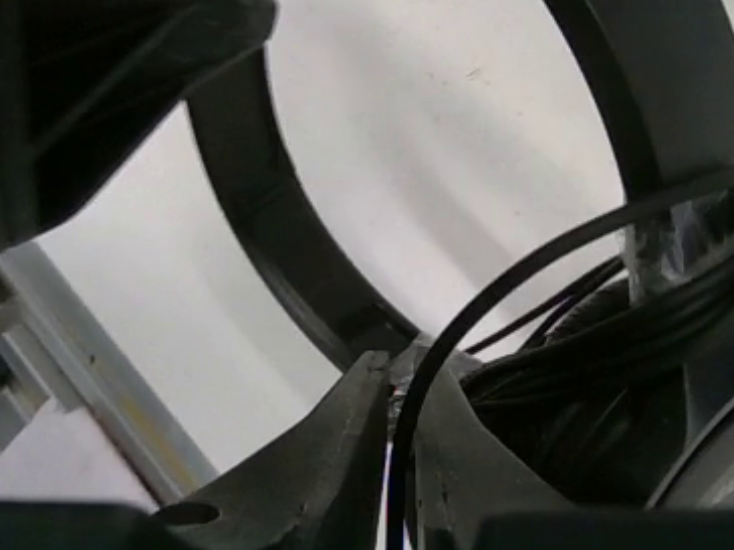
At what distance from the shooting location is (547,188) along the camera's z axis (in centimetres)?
31.0

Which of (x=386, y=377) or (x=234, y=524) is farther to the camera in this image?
(x=386, y=377)

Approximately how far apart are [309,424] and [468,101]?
24.0 cm

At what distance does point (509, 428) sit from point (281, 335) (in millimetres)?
231

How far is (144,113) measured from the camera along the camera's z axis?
16.6 centimetres

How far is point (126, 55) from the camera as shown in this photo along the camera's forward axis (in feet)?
0.492

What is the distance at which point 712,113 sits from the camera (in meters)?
0.107

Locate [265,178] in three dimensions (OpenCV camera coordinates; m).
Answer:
(-0.028, -0.027, 0.223)

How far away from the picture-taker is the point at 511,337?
0.313 meters

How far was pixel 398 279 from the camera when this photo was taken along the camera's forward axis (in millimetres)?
332

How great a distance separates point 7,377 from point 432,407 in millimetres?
352

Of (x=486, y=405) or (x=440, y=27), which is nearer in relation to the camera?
(x=486, y=405)

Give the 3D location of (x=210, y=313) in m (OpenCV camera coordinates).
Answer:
(-0.070, 0.017, 0.364)

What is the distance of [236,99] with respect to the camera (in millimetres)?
212

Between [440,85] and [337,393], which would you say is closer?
[337,393]

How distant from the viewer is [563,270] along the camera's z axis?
305 mm

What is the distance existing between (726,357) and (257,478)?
0.220ft

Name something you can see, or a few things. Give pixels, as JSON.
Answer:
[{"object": "thin dark cord", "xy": [545, 256]}]
